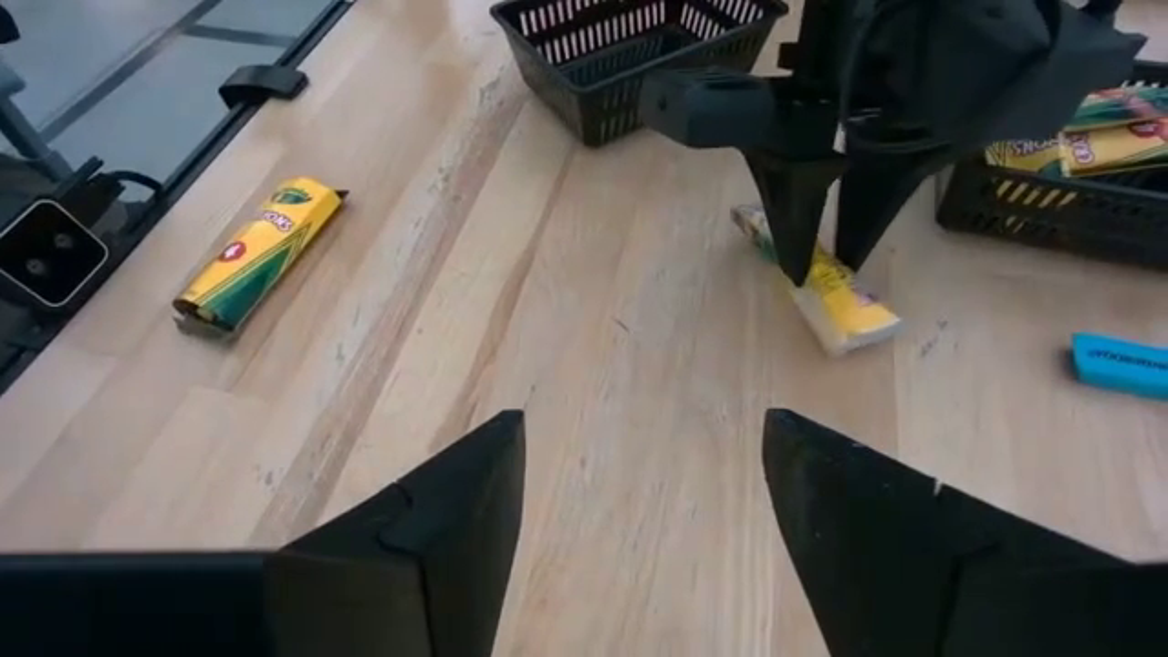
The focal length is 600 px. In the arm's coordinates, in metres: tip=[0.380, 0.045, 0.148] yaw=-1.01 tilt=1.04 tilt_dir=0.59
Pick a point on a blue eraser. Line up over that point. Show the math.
Blue eraser: at (1121, 365)
Where the gripper would land: (635, 623)
Gap right in the image ≈ 0.221 m
Gap up in the image ≈ 0.100 m
Image right, in the arm's axes = (cos(yaw), sin(yaw)) = (cos(-1.01), sin(-1.01)) = (0.532, -0.847)
Image up, in the arm's axes = (-sin(yaw), cos(yaw)) = (0.847, 0.532)
Move = gap right · image right + gap up · image up = 0.221 · (0.532, -0.847) + 0.100 · (0.847, 0.532) = (0.202, -0.134) m
Goal = tip + move = (0.380, 0.045) + (0.202, -0.134) = (0.582, -0.089) m
Length of the move = √(0.202² + (-0.134)²) = 0.242 m
Lined up before moving (within 0.02 m)? 0.242 ≥ 0.02, so no
